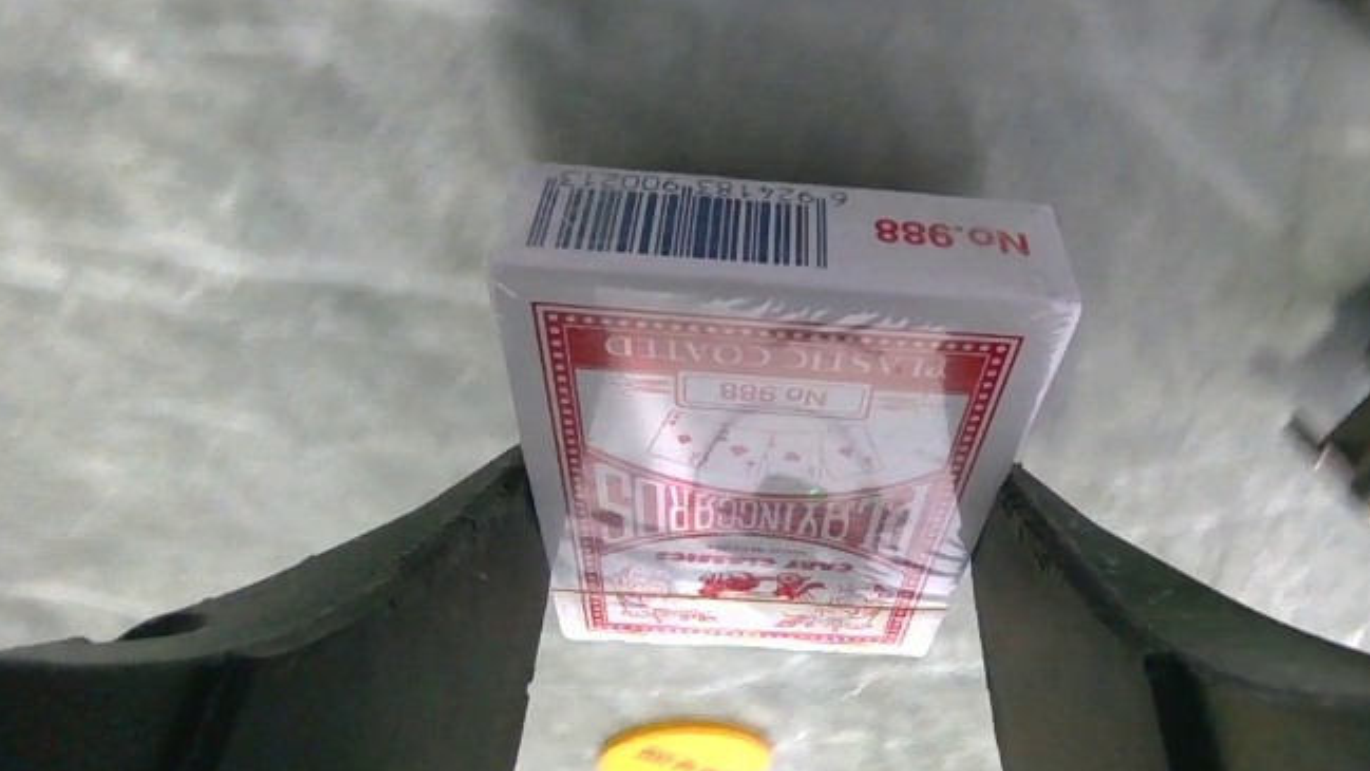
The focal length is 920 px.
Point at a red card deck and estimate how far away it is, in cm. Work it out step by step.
Position in the image: (784, 351)
Edges: (512, 397), (1022, 437)
Span in the image = √((1022 − 512)² + (437 − 397)²) = 512 px
Physical span ≈ 6.4 cm
Distance from the camera = focal length × physical span / span in the image = 920 × 6.4 / 512 = 11.5 cm
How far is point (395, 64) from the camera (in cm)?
10.6
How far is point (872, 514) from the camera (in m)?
0.128
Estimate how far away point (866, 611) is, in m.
0.149
